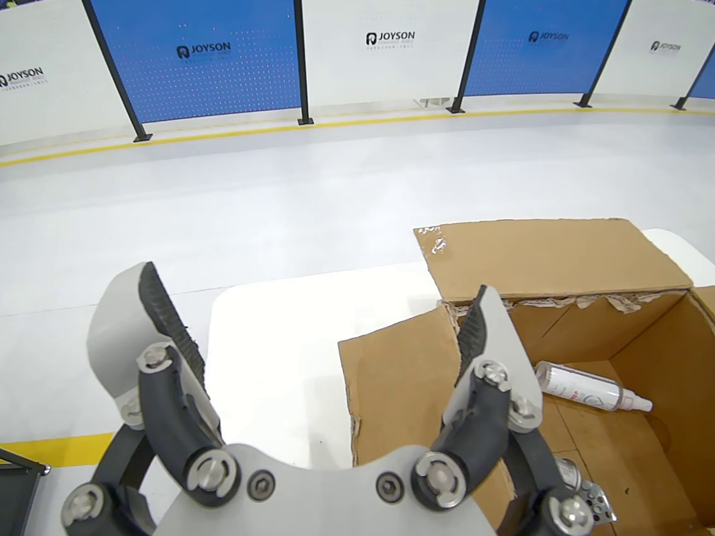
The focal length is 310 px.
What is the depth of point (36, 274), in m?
1.531
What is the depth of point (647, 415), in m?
0.361
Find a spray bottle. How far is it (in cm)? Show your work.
Location: (589, 391)
Edges: (588, 405), (597, 375)
Size in pixels = sqrt((597 - 588)^2 + (405 - 375)^2) = 31 px
Physical size: about 3.9 cm
Distance from the camera = focal length * physical size / size in pixels = 310 * 3.9 / 31 = 39.0 cm
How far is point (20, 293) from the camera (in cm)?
144.8
